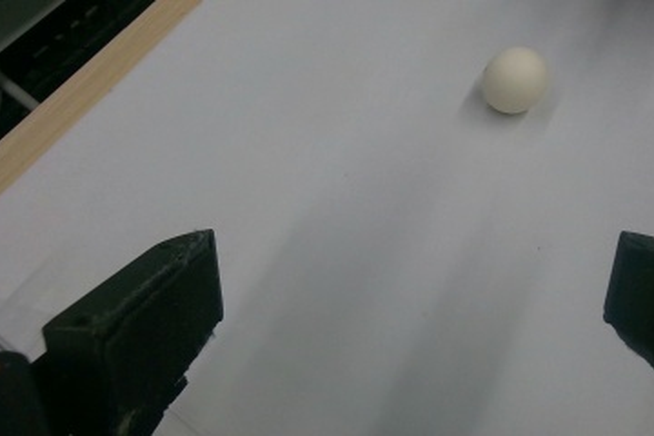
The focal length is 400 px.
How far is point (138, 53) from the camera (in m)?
0.409
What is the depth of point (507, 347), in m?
0.200
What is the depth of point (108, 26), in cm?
168.8
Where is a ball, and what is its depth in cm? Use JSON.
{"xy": [515, 80], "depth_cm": 23.8}
